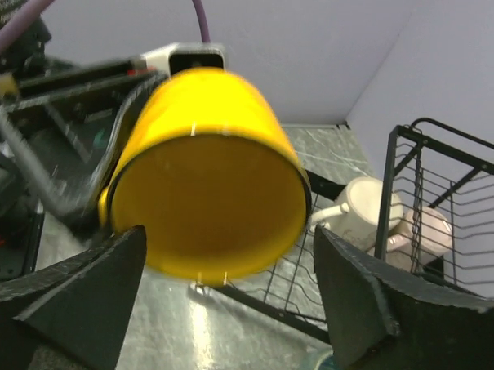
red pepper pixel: Can't see any red pepper
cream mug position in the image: (363, 205)
